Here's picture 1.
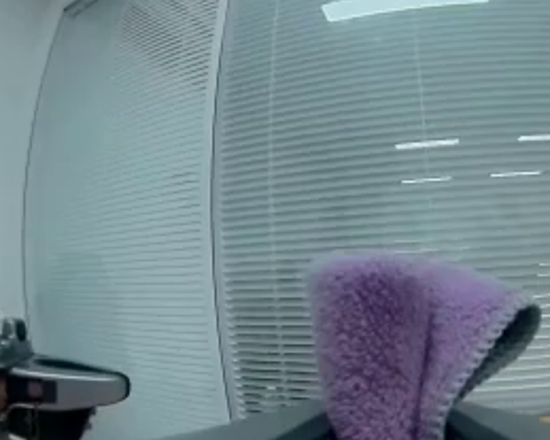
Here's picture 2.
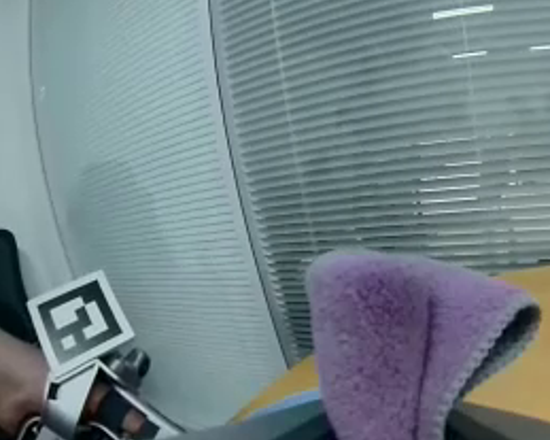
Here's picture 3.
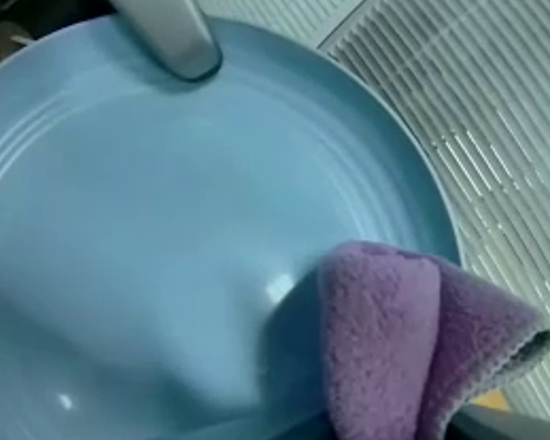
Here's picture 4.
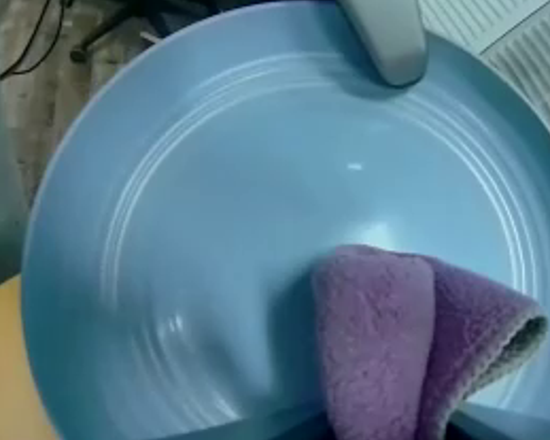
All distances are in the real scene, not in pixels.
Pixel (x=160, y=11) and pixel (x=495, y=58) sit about 133.3 cm from each other.
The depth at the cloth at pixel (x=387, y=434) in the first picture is 6.4 cm.
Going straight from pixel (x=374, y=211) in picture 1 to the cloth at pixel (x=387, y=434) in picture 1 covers 65.0 cm.
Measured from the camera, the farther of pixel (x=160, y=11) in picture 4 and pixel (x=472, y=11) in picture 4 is pixel (x=160, y=11) in picture 4.
